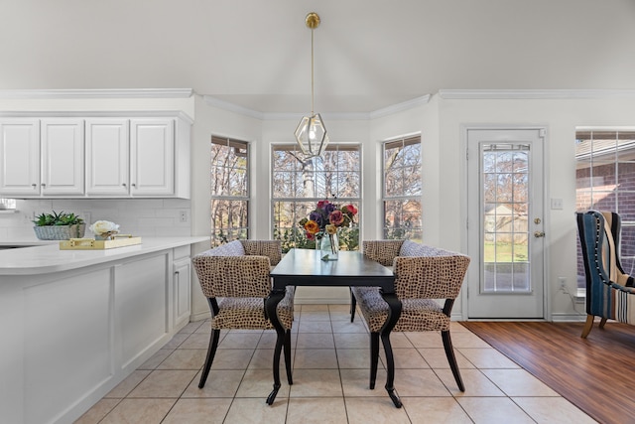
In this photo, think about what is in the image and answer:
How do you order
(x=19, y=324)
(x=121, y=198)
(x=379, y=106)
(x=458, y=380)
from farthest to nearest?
(x=379, y=106) > (x=121, y=198) > (x=458, y=380) > (x=19, y=324)

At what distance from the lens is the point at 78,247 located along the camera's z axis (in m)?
2.04

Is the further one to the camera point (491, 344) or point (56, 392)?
point (491, 344)

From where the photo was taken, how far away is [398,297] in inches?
71.4

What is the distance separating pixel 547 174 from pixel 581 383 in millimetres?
2060

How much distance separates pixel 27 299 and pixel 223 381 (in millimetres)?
1194

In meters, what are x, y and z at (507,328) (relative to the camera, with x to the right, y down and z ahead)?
(1.86, 1.14, 3.05)

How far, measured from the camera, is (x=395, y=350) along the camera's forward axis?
100.0 inches

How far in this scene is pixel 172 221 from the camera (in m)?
3.30

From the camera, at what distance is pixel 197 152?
132 inches

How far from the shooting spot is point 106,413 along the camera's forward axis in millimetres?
1716

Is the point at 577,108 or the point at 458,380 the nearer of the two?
the point at 458,380

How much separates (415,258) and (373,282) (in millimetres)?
283

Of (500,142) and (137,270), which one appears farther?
(500,142)

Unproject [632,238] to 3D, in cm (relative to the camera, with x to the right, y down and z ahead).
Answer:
(334, 28, 330)

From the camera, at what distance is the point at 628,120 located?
3291 mm

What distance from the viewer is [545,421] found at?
1.66 m

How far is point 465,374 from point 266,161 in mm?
2987

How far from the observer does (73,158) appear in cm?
296

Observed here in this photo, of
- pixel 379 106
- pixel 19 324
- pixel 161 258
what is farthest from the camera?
pixel 379 106

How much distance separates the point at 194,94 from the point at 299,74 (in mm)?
1132

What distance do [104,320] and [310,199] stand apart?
253 centimetres

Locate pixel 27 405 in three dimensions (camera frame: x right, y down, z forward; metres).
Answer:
(-1.27, 0.85, 1.37)
